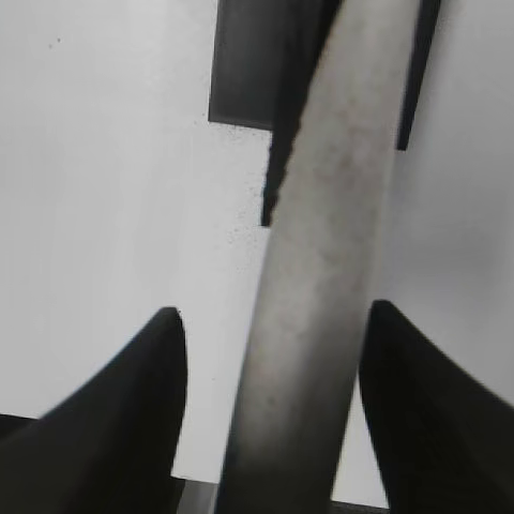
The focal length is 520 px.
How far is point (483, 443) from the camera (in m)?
0.068
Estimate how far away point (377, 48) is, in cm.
6.7
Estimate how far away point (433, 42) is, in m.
0.193
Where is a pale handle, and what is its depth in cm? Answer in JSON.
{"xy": [327, 237], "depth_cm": 7.0}
